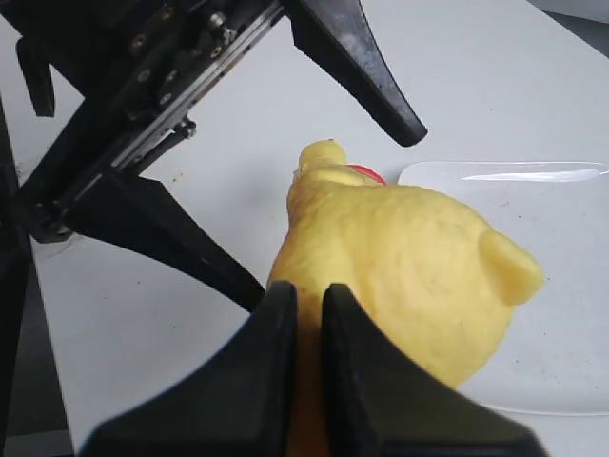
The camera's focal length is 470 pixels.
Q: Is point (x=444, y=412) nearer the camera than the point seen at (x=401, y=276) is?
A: Yep.
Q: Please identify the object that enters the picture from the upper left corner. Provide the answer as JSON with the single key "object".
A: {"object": "black jointed mechanical gripper"}
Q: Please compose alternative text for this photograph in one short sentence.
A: Black gripper fingers surround a soft yellow object on a pale surface.
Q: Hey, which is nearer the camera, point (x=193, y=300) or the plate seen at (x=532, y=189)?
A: point (x=193, y=300)
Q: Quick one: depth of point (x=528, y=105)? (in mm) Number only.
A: 531
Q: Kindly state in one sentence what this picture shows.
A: The picture shows a rounded yellow object with a small red patch near its top, positioned between dark mechanical fingers and a white dish with rounded corners.
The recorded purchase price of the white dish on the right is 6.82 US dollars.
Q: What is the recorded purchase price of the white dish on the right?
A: 6.82 US dollars
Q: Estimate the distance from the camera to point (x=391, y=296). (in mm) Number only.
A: 131
